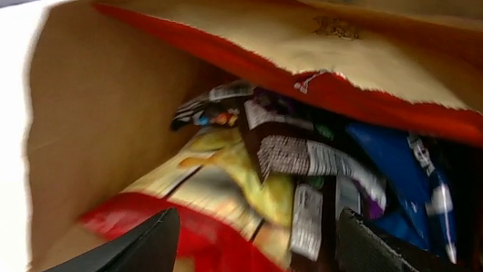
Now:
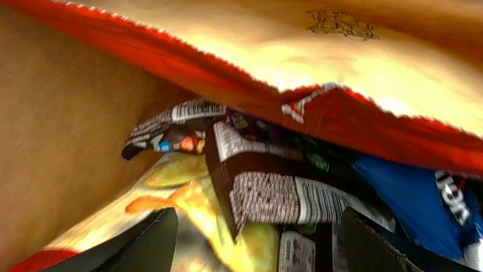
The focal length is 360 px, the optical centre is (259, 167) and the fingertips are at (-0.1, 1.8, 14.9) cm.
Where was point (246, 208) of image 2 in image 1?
[270, 161]
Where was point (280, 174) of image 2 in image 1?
[295, 138]
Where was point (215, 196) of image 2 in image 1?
[246, 155]
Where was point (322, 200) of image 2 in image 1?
[326, 157]
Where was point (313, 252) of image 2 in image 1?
[320, 201]
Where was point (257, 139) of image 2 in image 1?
[278, 112]
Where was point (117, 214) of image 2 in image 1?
[172, 169]
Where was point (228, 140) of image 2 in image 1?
[256, 113]
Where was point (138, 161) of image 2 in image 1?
[182, 132]
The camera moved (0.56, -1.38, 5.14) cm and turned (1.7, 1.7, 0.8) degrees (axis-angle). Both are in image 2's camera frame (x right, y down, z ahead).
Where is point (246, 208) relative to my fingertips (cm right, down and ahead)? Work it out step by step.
Same point in image 1: (270, 161)
Lens distortion: small
Without the rotation = (270, 161) rotated by (-1.7, -1.7, -0.8) degrees = (259, 172)
Disparity in y = 172 − 208 = -36 px
Pixels from centre = 172 − 167 = 5 px
Depth = (focal length × move down − pixels from centre × move ahead) ÷ disparity = (360 × (-1.38) − 5 × 5.14) ÷ (-36) = (-496.8 − 25.7) ÷ (-36) = -522.5 ÷ (-36) = 14.5 cm
Right of the camera = (x − centre x) × depth ÷ focal length = (246 − 259) × 14.5 ÷ 360 = -0.5 cm
Down from the camera = (y − centre y) × depth ÷ focal length = (208 − 167) × 14.5 ÷ 360 = 1.7 cm
Offset = (right, down, depth) − fingertips = (-0.5, 1.7, 14.5) − (-0.1, 1.8, 14.9) = (-0.4, -0.1, -0.4) cm
Would closing now pinch that exact spot? yes
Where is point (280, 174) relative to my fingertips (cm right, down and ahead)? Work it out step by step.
Same point in image 1: (295, 138)
Lens distortion: small
Without the rotation = (295, 138) rotated by (-1.7, -1.7, -0.8) degrees = (284, 148)
Disparity in y = 148 − 174 = -26 px
Pixels from centre = 148 − 167 = -19 px
Depth = (focal length × move down − pixels from centre × move ahead) ÷ disparity = (360 × (-1.38) − (-19) × 5.14) ÷ (-26) = (-496.8 − (-97.66)) ÷ (-26) = -399.14 ÷ (-26) = 15.4 cm
Right of the camera = (x − centre x) × depth ÷ focal length = (280 − 259) × 15.4 ÷ 360 = 0.9 cm
Down from the camera = (y − centre y) × depth ÷ focal length = (174 − 167) × 15.4 ÷ 360 = 0.3 cm
Offset = (right, down, depth) − fingertips = (0.9, 0.3, 15.4) − (-0.1, 1.8, 14.9) = (1.0, -1.5, 0.5) cm
Would closing now pinch that exact spot? maybe
